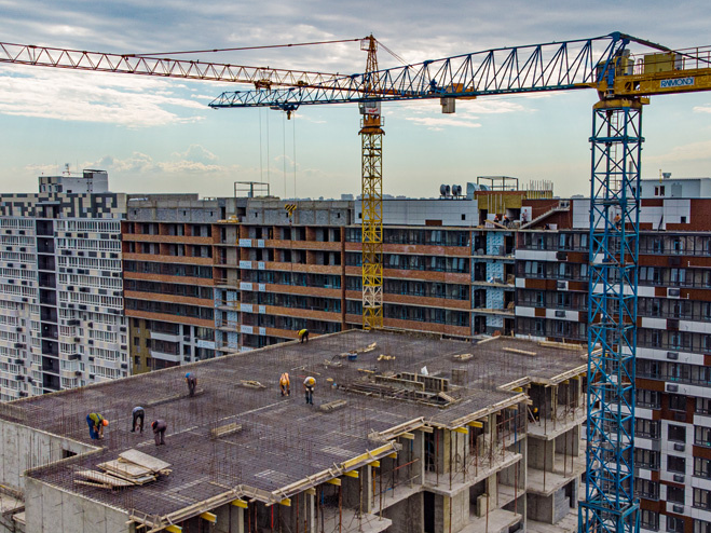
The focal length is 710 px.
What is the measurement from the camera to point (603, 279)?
5558 cm

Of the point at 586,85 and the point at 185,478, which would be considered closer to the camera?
the point at 185,478

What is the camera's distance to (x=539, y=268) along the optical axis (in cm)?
6909

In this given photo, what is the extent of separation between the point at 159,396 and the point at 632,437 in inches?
1394

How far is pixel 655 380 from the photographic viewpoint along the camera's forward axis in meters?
61.2

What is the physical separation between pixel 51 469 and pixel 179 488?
6.12 metres

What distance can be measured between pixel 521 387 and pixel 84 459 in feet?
85.2

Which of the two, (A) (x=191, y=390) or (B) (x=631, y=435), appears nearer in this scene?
(A) (x=191, y=390)

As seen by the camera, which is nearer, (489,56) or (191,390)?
(191,390)

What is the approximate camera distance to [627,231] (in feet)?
204

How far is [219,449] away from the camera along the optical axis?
33.0m

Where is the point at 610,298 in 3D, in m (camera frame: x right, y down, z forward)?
(20.49, 2.56, 56.16)

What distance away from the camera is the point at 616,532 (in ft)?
171

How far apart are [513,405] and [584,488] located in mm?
28845

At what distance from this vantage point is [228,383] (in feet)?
149

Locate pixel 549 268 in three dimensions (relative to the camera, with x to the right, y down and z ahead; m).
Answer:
(18.94, 0.16, 68.42)

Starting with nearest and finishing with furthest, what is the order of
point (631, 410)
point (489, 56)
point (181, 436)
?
1. point (181, 436)
2. point (631, 410)
3. point (489, 56)

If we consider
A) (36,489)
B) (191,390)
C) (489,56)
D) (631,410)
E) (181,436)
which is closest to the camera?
(36,489)

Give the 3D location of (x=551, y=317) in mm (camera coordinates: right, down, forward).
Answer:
(19250, 5022, 68761)

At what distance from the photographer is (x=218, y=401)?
41.4m

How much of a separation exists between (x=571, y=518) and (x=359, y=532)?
26218 mm

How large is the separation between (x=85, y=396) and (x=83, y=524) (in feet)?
54.4

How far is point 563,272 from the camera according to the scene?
6728 cm
